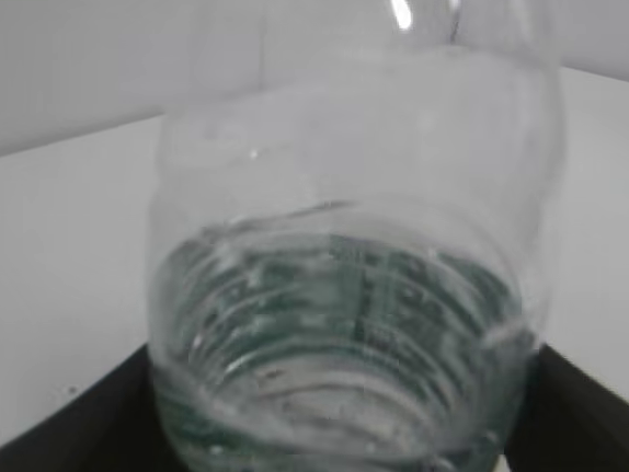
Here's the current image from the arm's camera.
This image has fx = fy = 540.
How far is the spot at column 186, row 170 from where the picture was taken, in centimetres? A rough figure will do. Roughly 33 centimetres
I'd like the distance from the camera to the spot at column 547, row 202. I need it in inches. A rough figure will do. Roughly 13 inches
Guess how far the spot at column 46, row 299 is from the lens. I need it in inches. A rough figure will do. Roughly 9 inches
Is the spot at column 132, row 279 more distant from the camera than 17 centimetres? Yes
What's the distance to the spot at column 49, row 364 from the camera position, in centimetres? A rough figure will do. Roughly 19 centimetres
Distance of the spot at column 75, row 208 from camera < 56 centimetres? Yes
